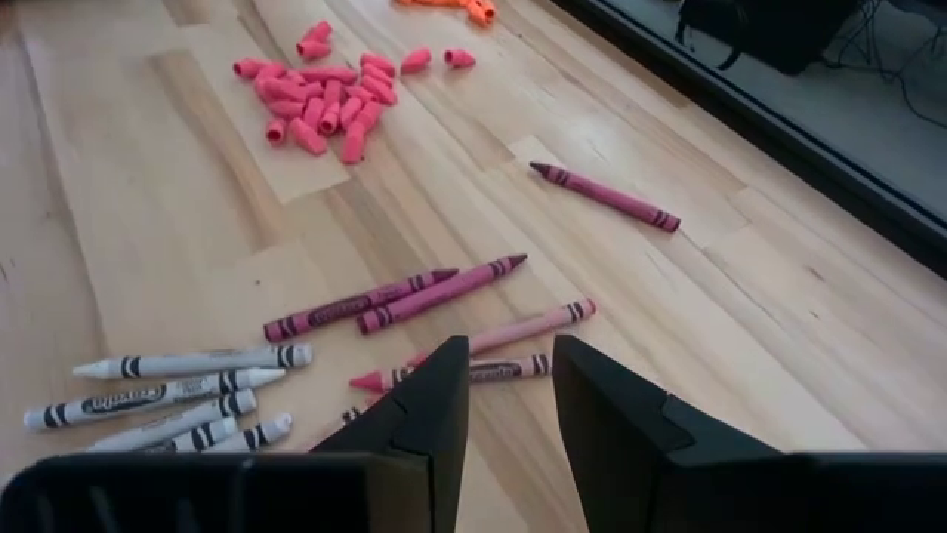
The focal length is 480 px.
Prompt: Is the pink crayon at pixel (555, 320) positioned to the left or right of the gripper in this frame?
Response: Pretty sure it's right.

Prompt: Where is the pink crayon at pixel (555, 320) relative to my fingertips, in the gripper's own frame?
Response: It's 1.1 inches right, 1.8 inches down and 4.2 inches forward.

